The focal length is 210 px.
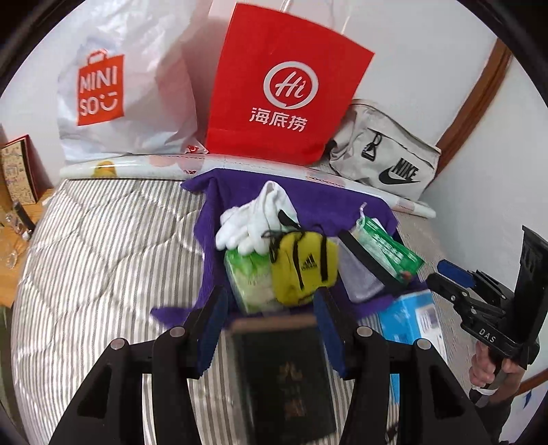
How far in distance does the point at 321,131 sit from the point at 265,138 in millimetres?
102

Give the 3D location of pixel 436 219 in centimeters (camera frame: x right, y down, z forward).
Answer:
(59.8, -6.5, 58.5)

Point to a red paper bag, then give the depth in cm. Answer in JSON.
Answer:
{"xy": [284, 85], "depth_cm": 25.8}

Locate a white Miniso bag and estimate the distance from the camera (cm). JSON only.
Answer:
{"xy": [120, 89], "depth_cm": 15.7}

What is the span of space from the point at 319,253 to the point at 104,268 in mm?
258

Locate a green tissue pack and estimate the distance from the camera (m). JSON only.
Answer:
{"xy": [249, 277], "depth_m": 0.214}

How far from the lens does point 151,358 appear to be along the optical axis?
64 millimetres

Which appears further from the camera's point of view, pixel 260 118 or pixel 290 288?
pixel 260 118

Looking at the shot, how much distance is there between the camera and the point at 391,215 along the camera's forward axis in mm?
362

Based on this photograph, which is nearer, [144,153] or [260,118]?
[144,153]

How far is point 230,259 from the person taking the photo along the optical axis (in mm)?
218

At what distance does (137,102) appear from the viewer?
0.182m

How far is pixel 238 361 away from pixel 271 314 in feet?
0.200

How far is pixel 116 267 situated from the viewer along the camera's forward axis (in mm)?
198

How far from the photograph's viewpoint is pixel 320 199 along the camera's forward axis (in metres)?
0.336

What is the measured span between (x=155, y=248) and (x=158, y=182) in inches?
4.49

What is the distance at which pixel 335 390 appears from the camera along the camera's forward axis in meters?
0.194

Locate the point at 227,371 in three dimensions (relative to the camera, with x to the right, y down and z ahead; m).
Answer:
(-0.044, 0.136, 0.180)

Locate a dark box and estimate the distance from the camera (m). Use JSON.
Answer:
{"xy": [284, 380], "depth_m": 0.136}

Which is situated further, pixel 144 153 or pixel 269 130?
pixel 269 130

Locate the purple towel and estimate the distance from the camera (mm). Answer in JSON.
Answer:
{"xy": [308, 202], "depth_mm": 331}

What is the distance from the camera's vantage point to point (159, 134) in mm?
246
